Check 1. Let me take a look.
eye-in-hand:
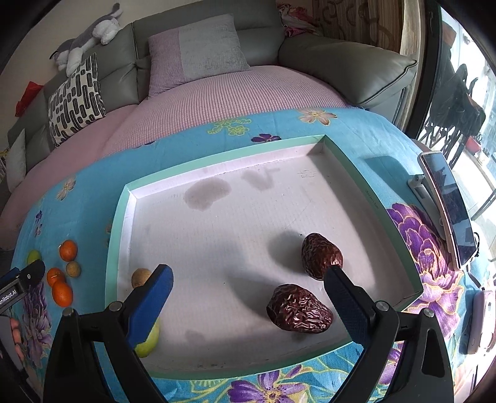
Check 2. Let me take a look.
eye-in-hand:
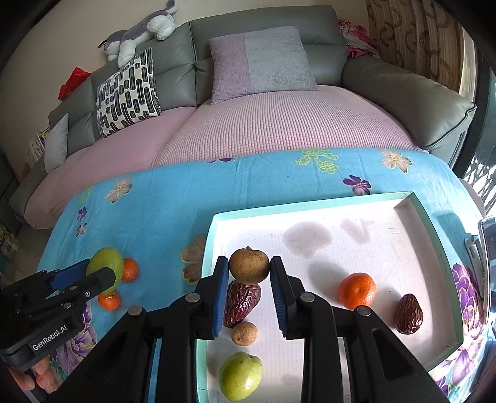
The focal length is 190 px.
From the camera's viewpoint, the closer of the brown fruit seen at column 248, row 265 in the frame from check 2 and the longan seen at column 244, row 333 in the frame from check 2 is the brown fruit.
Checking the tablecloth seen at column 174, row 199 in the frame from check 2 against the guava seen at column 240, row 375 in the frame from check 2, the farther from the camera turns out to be the tablecloth.
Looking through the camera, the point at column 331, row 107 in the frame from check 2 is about 43.9 centimetres away.
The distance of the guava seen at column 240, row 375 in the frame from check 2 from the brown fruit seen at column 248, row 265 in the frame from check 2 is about 10.3 centimetres.
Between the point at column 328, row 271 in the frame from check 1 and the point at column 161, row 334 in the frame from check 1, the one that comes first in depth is the point at column 328, row 271 in the frame from check 1.
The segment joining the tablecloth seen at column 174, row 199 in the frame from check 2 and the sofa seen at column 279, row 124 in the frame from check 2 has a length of 29.6 centimetres.
